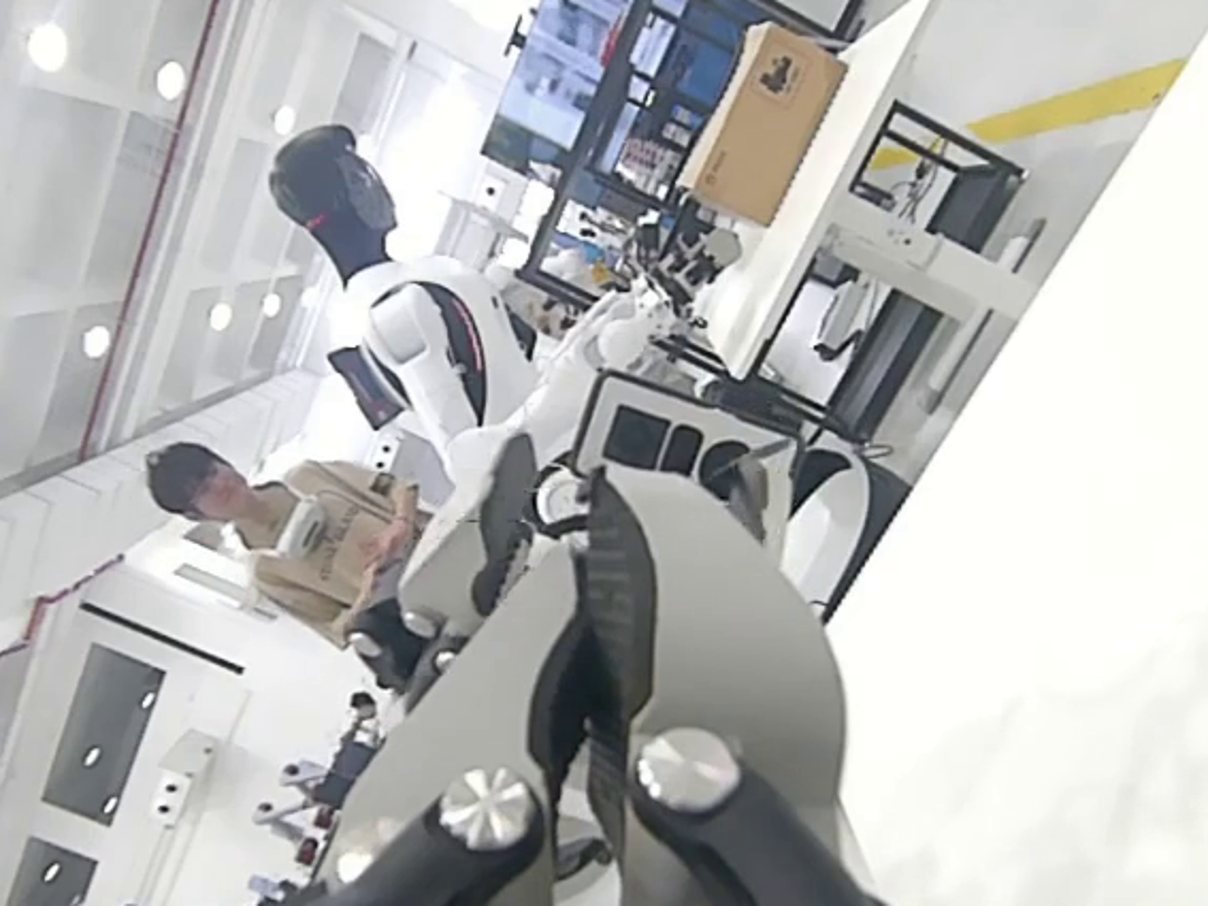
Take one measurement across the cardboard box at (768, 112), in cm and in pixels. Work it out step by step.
Physical size: about 33.3 cm
Edge pixels: (723, 209), (803, 37)
Size in pixels = sqrt((803 - 723)^2 + (209 - 37)^2) = 190 px
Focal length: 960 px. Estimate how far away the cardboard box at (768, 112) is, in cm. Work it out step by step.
Distance = focal length * physical size / size in pixels = 960 * 33.3 / 190 = 168.3 cm
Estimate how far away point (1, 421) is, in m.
4.546
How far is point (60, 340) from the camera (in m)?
4.655
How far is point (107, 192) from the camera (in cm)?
453.7
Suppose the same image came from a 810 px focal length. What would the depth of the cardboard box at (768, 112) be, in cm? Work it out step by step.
Distance = focal length * physical size / size in pixels = 810 * 33.3 / 190 = 142.0 cm
